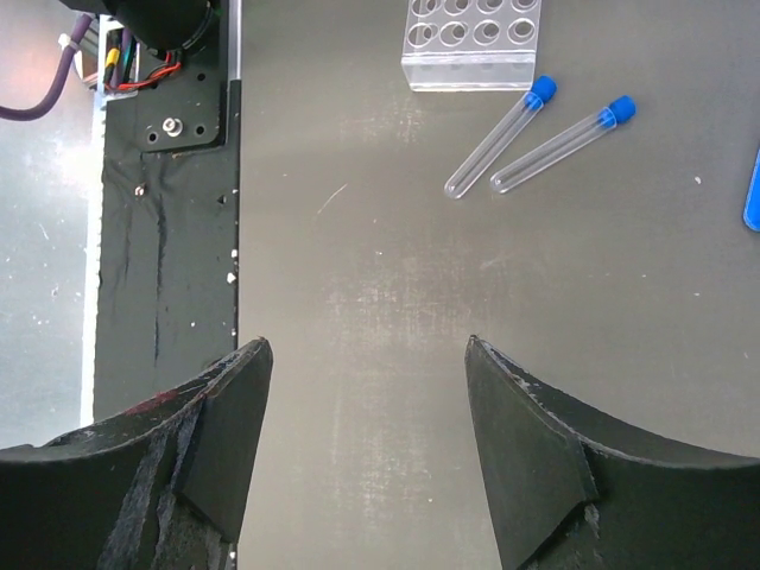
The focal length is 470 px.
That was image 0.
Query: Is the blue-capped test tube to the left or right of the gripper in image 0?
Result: Right
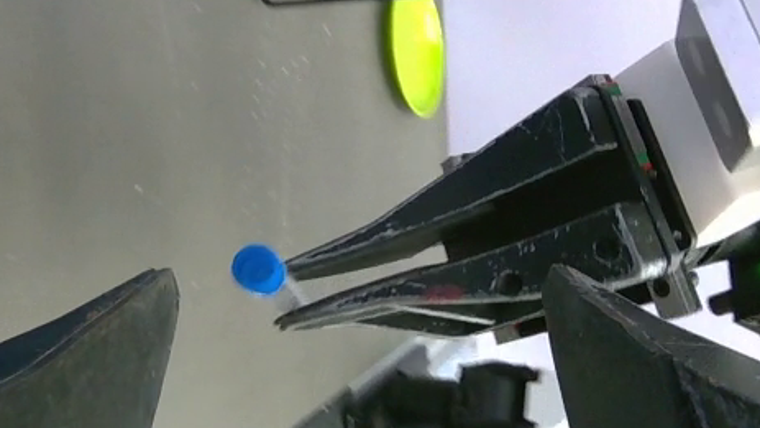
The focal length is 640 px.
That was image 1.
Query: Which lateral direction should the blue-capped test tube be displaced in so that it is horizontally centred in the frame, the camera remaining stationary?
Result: Right
